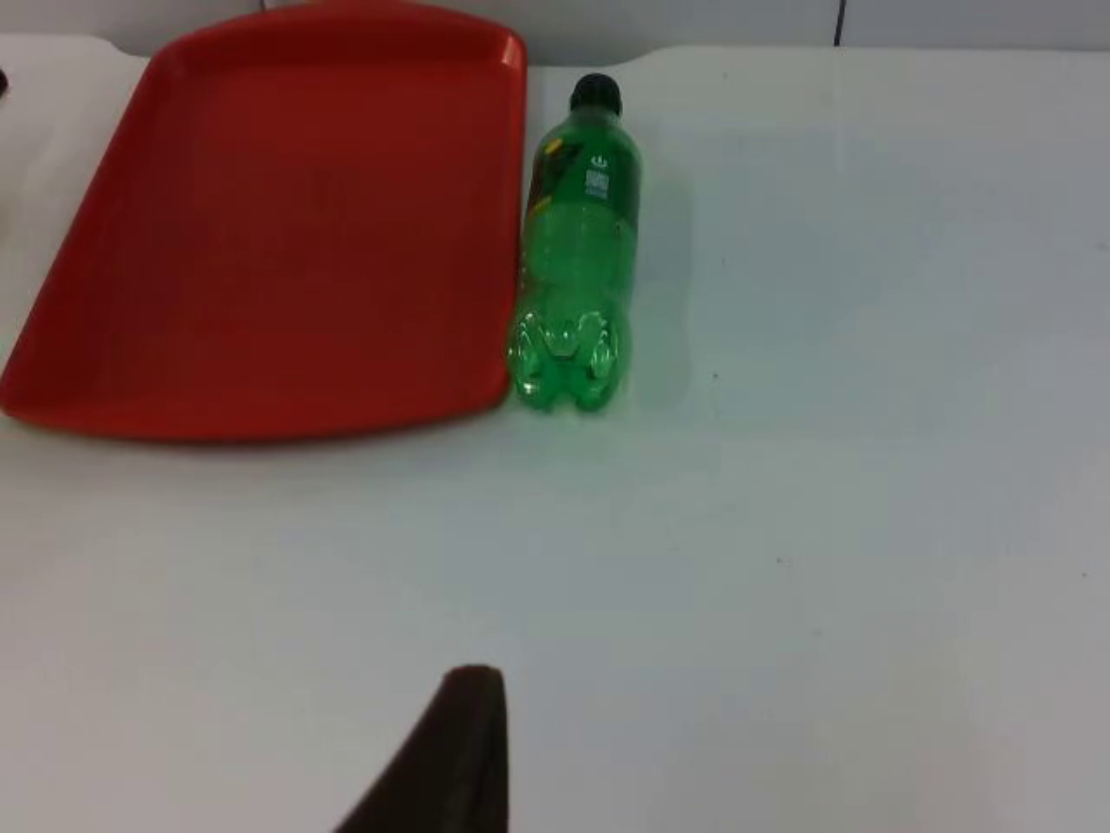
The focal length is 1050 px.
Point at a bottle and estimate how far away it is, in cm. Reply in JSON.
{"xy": [568, 334], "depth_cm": 48.1}
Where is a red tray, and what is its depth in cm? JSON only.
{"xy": [287, 261], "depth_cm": 59.9}
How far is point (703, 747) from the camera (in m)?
0.40
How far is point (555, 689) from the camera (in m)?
0.42
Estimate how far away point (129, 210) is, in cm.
63.6
